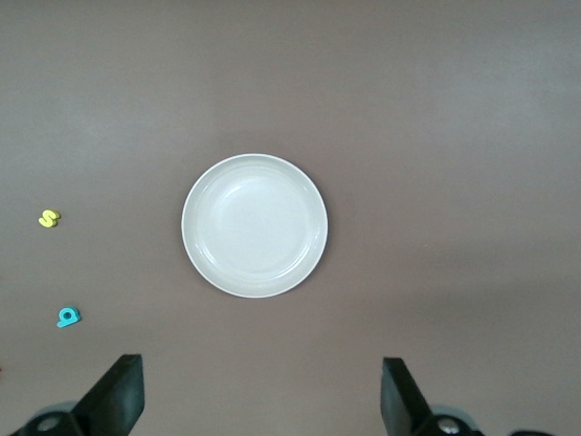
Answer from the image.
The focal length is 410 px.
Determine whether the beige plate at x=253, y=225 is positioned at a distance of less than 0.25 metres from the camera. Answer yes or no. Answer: No.
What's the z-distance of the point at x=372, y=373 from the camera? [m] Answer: Its depth is about 0.60 metres.
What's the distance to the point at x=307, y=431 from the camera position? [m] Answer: Close to 0.61 metres.
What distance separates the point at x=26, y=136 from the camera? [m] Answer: I'd say 0.56 metres.
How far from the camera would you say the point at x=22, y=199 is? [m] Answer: Close to 0.57 metres.
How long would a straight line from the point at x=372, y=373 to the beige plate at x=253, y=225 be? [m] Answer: About 0.28 metres apart.
